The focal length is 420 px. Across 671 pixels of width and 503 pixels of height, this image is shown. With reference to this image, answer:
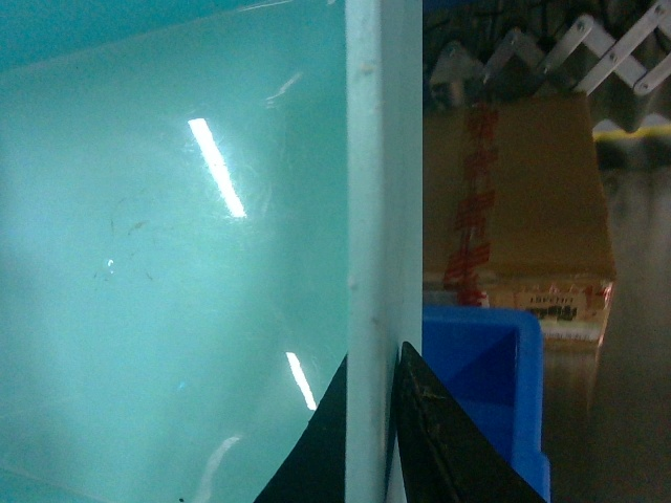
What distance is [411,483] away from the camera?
0.268 ft

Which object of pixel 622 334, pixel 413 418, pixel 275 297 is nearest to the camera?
pixel 413 418

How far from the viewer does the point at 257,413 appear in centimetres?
16.0

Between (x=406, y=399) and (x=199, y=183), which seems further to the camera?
(x=199, y=183)

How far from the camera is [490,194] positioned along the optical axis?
689 mm

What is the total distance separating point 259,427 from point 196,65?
0.464ft

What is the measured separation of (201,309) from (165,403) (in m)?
0.046

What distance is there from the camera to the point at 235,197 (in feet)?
0.524

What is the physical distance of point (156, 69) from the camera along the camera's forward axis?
0.550 feet

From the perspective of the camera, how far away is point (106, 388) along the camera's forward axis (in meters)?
0.184

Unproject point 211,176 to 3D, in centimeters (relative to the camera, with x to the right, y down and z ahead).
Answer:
(-5.1, -3.2, 16.3)

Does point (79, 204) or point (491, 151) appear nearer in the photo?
point (79, 204)

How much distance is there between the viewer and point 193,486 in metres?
0.174

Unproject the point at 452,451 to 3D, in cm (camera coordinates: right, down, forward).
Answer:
(1.8, 3.1, 6.7)

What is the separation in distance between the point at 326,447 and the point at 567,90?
916 mm

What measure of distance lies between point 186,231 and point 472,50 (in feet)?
2.559

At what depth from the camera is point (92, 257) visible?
0.184 m
